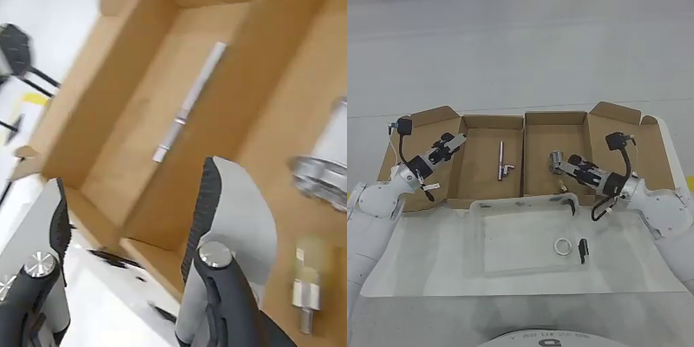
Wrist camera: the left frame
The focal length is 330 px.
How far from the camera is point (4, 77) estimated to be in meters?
0.362

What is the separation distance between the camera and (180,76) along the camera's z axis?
16.69 inches

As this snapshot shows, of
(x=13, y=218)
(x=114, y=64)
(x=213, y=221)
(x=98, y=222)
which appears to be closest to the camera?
(x=213, y=221)

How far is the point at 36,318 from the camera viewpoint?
0.075 metres

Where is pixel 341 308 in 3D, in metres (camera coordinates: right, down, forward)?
(0.101, 0.083, 0.210)

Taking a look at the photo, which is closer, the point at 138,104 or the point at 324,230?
the point at 324,230

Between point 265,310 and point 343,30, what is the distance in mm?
235

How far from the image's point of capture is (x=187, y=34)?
0.448 metres

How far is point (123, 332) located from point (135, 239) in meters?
0.108

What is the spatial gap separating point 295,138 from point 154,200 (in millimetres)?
126

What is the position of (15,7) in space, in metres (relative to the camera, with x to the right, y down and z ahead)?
(-2.165, -2.237, 4.305)

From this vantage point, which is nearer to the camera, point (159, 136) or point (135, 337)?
point (135, 337)

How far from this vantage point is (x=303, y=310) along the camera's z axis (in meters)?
0.223

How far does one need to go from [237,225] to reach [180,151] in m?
0.185

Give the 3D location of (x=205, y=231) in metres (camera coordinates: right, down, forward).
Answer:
(0.008, 0.018, 0.101)

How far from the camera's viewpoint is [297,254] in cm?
24.1

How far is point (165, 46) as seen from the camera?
0.476 metres

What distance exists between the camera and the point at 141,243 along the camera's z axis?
0.917 ft

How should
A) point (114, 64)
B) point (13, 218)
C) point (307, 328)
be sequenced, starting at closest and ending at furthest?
point (307, 328)
point (114, 64)
point (13, 218)

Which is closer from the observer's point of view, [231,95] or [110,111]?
[231,95]

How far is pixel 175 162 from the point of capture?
28.2 centimetres

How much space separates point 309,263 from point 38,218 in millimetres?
194

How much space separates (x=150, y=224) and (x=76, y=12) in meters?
3.499
